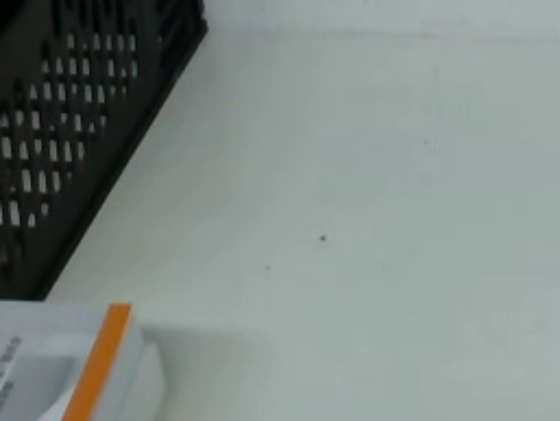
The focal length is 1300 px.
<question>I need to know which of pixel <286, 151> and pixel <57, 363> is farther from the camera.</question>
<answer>Pixel <286, 151></answer>
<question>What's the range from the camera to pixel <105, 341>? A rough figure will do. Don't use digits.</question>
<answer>Seventeen inches</answer>
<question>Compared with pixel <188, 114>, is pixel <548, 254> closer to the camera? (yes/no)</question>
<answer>Yes</answer>
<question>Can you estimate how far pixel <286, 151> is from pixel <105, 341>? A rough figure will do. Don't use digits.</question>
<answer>Eight inches</answer>
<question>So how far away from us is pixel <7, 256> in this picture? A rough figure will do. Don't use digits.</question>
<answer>Twenty inches</answer>
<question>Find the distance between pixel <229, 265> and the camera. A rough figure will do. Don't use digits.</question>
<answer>Twenty-one inches</answer>
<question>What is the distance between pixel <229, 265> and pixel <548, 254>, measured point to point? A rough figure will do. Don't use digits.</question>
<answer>Five inches</answer>
